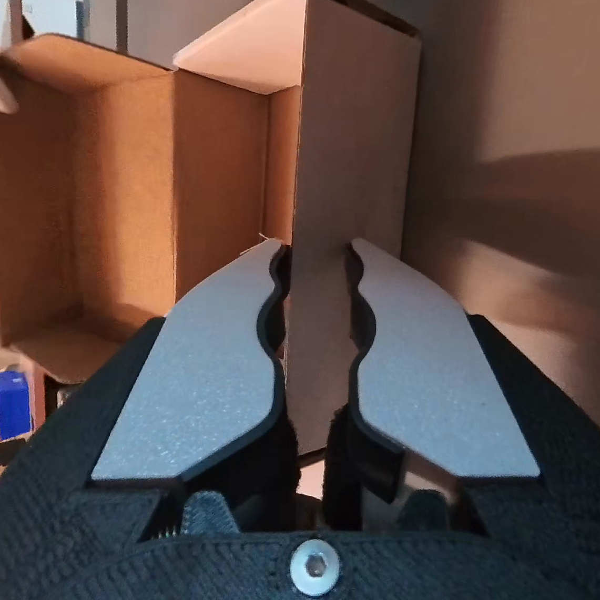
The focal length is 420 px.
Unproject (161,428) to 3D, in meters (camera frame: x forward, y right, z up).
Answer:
(0.073, -0.022, -0.021)

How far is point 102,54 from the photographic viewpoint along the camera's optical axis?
190 millimetres

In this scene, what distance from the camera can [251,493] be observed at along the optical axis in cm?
7.7

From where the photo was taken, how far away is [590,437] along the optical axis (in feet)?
0.22

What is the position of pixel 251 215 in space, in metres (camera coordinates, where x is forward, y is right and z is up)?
(0.231, -0.026, 0.047)

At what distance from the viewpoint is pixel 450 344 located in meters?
0.09

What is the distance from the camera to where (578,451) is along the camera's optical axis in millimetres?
66

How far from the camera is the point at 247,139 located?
219 millimetres

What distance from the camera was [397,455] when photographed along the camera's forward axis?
6.8 centimetres

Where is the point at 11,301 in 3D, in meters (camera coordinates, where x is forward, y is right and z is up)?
(0.261, -0.170, 0.001)

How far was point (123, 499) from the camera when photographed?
0.209 ft

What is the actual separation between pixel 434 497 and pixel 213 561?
0.100 ft

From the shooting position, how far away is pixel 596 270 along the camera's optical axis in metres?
0.11
